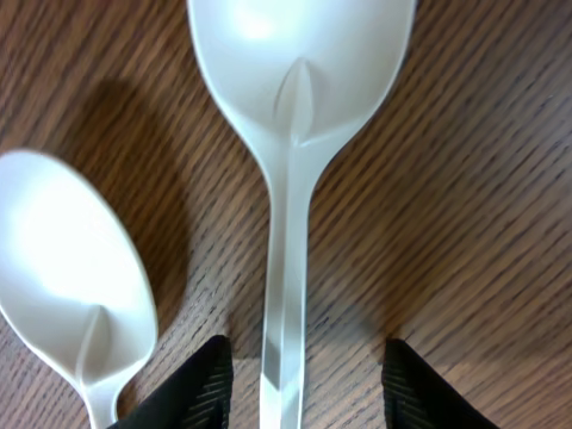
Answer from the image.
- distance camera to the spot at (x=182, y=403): 0.063 m
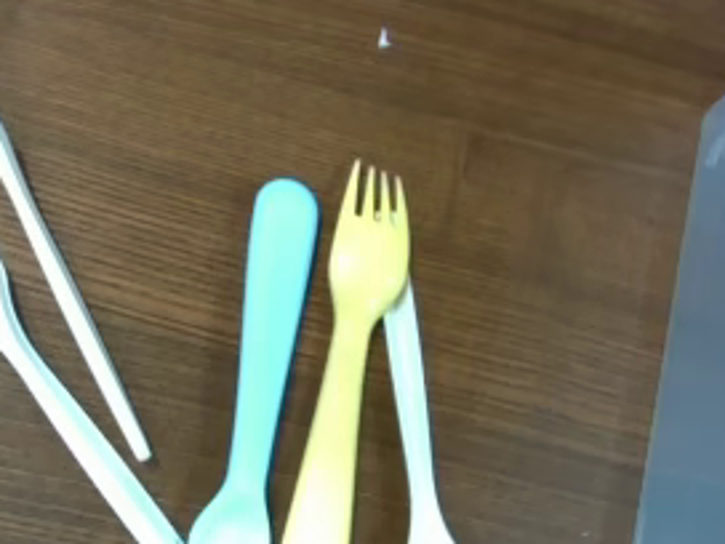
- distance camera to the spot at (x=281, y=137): 0.303 m
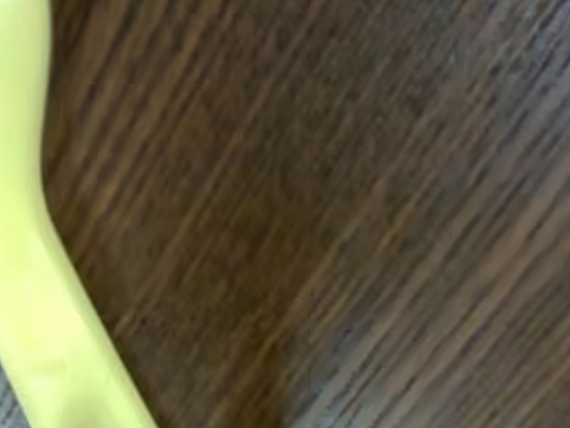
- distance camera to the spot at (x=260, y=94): 0.079 m
